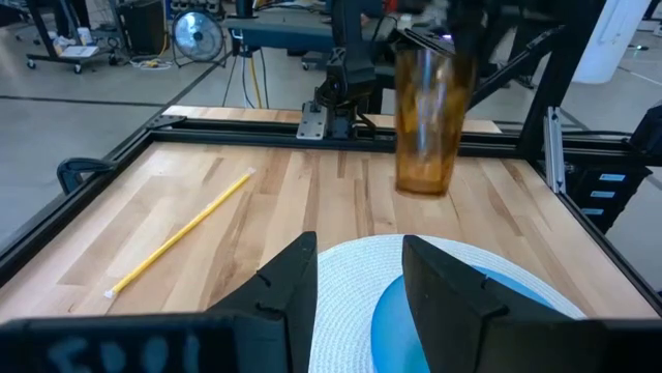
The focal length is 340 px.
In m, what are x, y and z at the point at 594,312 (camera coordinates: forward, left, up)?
(0.365, -0.287, -0.135)

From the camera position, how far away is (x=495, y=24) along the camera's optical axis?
343mm

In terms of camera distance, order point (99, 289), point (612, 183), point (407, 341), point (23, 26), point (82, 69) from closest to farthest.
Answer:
1. point (407, 341)
2. point (99, 289)
3. point (612, 183)
4. point (82, 69)
5. point (23, 26)

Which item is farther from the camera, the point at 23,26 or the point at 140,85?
the point at 23,26

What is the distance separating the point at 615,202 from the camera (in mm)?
668

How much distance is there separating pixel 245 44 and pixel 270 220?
66.7cm

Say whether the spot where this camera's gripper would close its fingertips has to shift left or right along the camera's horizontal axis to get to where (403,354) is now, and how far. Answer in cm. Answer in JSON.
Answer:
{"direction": "right", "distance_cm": 5.5}

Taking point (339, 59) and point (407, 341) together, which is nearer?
point (407, 341)

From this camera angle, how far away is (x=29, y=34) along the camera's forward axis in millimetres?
3801

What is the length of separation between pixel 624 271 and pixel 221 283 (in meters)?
0.49

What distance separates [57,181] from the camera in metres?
1.93

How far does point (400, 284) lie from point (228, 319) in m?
0.29

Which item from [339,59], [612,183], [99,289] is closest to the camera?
[99,289]

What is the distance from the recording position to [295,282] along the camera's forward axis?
0.07 meters

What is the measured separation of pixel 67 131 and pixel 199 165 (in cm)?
255.5

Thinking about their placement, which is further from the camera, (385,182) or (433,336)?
(385,182)

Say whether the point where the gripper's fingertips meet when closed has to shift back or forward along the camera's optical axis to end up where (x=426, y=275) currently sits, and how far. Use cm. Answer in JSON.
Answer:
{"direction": "back", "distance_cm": 2.5}

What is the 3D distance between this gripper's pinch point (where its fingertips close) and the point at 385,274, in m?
0.30

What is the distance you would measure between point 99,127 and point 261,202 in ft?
8.56

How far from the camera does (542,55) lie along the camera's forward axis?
0.54m

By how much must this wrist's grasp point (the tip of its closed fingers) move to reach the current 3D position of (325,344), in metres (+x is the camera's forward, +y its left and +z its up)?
(0.213, 0.018, -0.131)

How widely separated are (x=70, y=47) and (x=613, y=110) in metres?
5.38

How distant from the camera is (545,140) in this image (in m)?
0.58

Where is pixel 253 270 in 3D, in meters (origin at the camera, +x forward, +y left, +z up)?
(0.396, 0.094, -0.096)

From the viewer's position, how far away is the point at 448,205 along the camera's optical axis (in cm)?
51.3

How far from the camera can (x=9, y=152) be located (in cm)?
216.0

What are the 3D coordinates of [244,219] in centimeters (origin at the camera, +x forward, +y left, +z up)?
(47.1, 12.5, -4.1)
